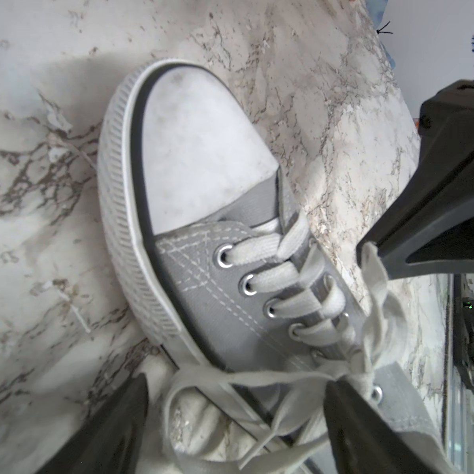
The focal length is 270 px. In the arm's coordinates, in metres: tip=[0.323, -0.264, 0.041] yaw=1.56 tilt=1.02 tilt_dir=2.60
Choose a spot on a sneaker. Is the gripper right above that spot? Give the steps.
Sneaker: pixel (238, 295)
Spot straight below the gripper: (227, 390)
Offset right in the picture ≈ -0.002 m
Offset up in the picture ≈ 0.031 m
Picture right, in the arm's axes = (cos(yaw), sin(yaw)) = (cos(1.56), sin(1.56)) = (0.011, 1.000)
Picture up, in the arm's axes = (-sin(yaw), cos(yaw)) = (-1.000, 0.011)
Move = offset right · picture right + offset up · picture up = -0.002 · (0.011, 1.000) + 0.031 · (-1.000, 0.011) = (-0.031, -0.002) m
Goal = tip + move = (0.323, -0.264) + (-0.031, -0.002) = (0.292, -0.266) m
Distance to move = √((-0.031)² + (-0.002)²) = 0.031 m
Lined up (within 0.02 m)? 0.031 ≥ 0.02, so no
